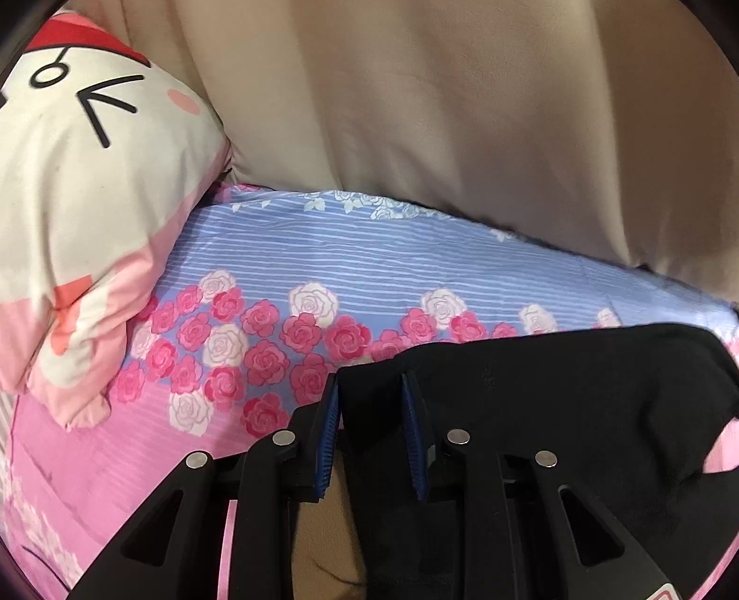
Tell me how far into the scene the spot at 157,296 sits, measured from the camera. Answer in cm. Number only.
21.3
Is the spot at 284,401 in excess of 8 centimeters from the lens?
yes
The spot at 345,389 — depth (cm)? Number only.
15.7
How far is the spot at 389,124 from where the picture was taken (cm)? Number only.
20.5
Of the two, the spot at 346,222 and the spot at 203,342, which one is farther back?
spot at 346,222
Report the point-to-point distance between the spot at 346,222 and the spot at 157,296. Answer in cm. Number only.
19.2
